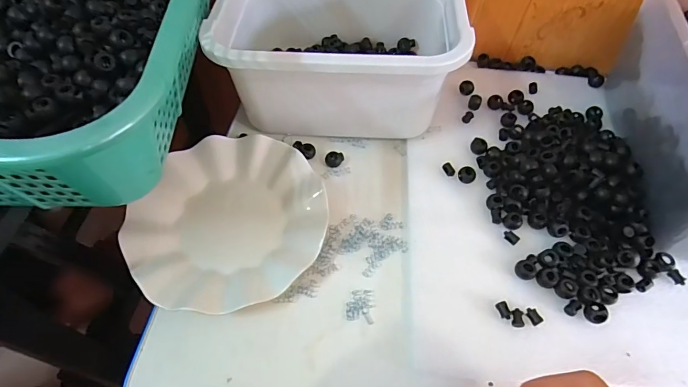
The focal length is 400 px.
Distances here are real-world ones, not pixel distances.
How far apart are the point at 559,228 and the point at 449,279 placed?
0.122m

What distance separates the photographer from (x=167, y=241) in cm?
37.4

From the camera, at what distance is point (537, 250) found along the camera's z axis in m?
0.372

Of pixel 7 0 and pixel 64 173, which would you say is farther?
pixel 7 0

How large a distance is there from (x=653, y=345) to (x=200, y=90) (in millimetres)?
619

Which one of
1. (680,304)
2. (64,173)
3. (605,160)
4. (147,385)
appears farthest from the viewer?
(605,160)

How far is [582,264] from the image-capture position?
364 mm

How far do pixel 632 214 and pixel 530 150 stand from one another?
0.109 meters

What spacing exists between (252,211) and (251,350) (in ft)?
0.436

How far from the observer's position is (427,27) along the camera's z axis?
491mm

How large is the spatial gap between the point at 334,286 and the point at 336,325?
0.113 ft

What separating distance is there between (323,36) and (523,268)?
1.196 ft

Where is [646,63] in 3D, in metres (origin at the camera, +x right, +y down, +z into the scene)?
(0.305, -0.131, 0.403)

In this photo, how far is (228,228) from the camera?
1.285 feet

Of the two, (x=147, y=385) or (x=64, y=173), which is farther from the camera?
(x=147, y=385)

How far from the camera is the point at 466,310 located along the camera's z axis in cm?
34.2

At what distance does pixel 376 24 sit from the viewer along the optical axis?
50.5 centimetres

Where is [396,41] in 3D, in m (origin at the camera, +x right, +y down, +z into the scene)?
(0.067, -0.195, 0.515)

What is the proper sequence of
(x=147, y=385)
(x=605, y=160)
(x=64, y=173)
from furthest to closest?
(x=605, y=160) → (x=147, y=385) → (x=64, y=173)

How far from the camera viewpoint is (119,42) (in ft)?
1.020

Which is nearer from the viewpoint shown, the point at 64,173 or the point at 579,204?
the point at 64,173

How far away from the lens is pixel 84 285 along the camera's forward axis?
1.510 ft

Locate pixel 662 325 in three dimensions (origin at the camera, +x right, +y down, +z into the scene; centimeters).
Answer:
(27.2, 11.3, 34.2)
